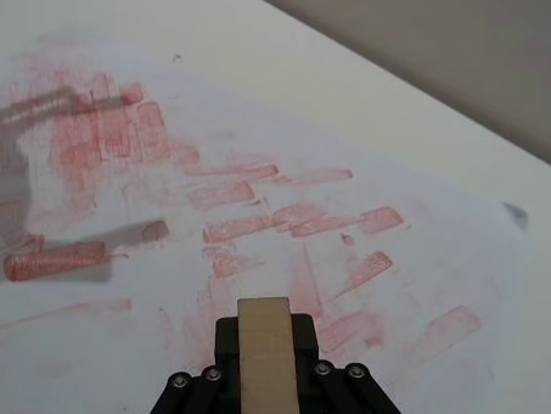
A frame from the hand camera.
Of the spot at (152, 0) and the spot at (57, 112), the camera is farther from the spot at (152, 0).
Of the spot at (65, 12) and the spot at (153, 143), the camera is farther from the spot at (65, 12).
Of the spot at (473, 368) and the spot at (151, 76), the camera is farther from the spot at (151, 76).
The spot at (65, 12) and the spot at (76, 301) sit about 0.202m from each other.
